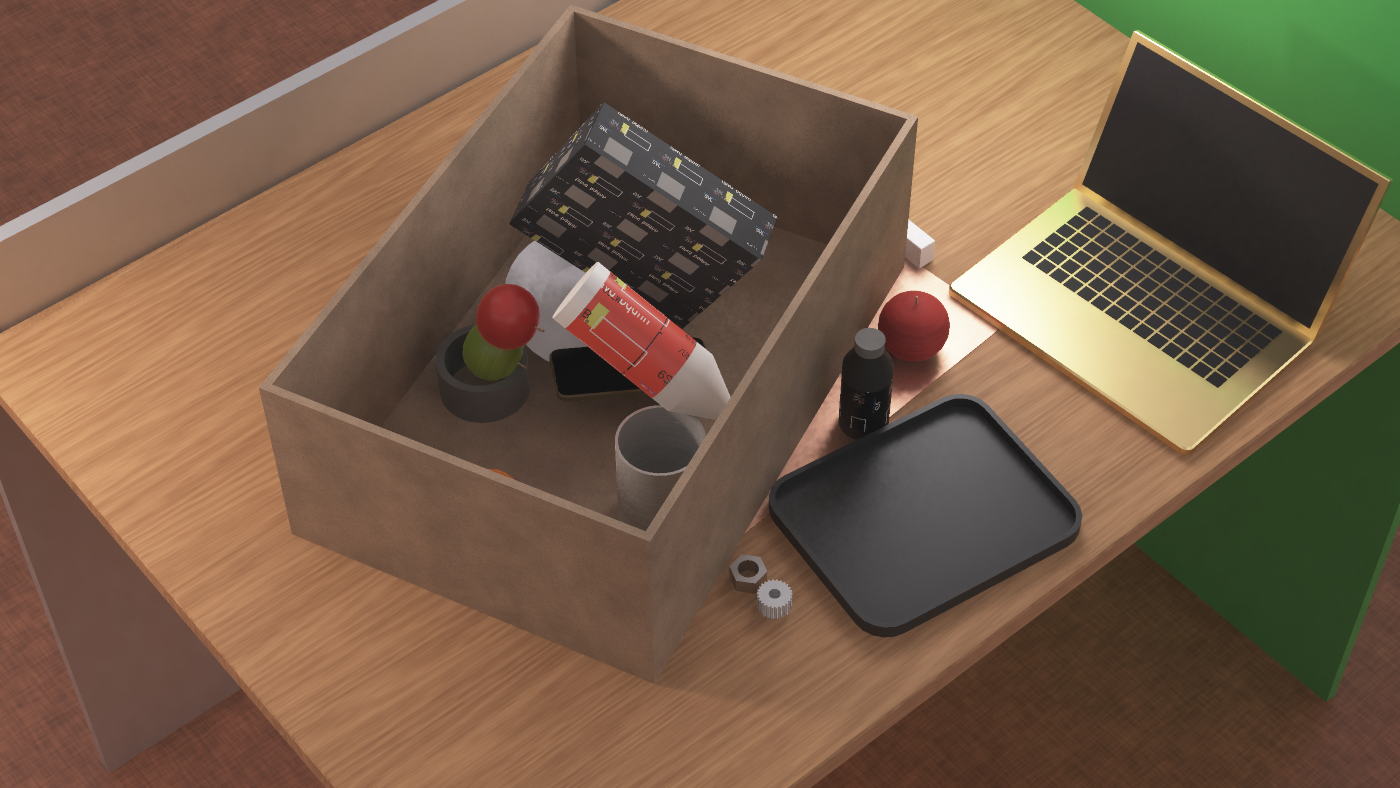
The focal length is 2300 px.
How far away from the viewer does the laptop at (1182, 250) sit, in feet? Answer: 8.2
Estimate the distance from the camera to the box at (644, 216). I need it in feet. Answer: 7.4
I'd like the distance from the camera to the bottle at (866, 385). I need it in feet. Answer: 7.5
How far is the bottle at (866, 385) away from the laptop at (1182, 250), in feet? Answer: 1.4
quick q: pixel (729, 344) under 5.1 feet from the cam? Answer: Nope.
How far does pixel (455, 254) lie from the point of view of this shot, in feet? Answer: 7.8
How far back from the lens is pixel (356, 558), in feet? Answer: 7.3
What depth does the camera see pixel (1146, 110) at, in feet? Answer: 8.1
